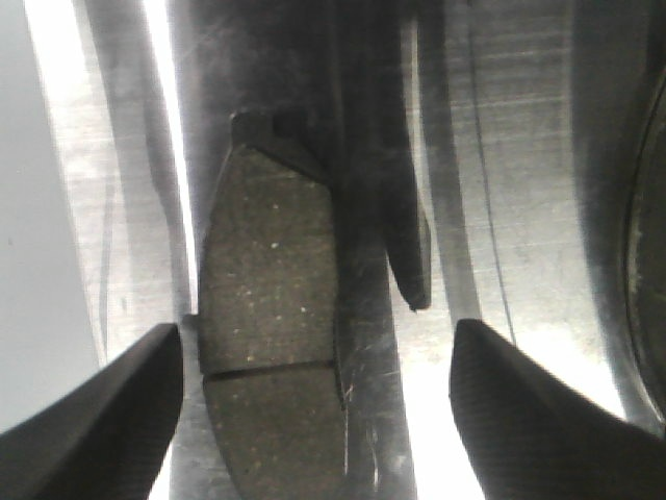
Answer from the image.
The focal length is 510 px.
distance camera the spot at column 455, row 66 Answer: About 0.128 m.
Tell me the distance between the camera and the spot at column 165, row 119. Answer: About 0.129 m.
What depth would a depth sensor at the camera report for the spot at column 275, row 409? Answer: About 0.131 m.
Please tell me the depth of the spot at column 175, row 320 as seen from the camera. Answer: About 0.140 m.
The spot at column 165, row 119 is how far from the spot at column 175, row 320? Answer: About 0.054 m.
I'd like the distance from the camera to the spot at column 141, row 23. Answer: About 0.123 m.
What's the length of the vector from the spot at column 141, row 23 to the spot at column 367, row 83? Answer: About 0.056 m.
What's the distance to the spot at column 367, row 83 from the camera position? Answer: About 0.128 m.
